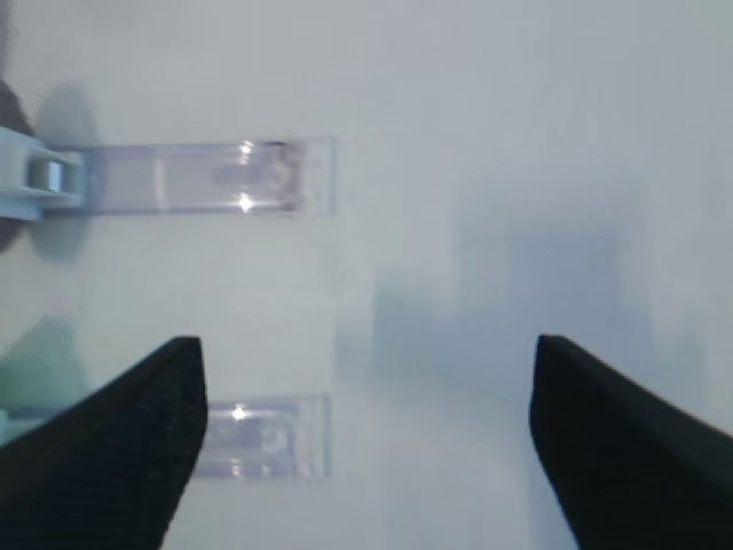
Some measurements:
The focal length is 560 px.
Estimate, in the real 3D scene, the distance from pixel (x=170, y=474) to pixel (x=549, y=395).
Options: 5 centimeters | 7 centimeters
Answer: 7 centimeters
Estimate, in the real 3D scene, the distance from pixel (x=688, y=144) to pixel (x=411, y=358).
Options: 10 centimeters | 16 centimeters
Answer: 16 centimeters
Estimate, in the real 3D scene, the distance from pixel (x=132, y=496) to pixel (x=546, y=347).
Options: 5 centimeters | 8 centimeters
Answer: 8 centimeters
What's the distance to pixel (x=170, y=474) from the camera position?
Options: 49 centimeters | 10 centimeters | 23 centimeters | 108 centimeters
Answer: 10 centimeters
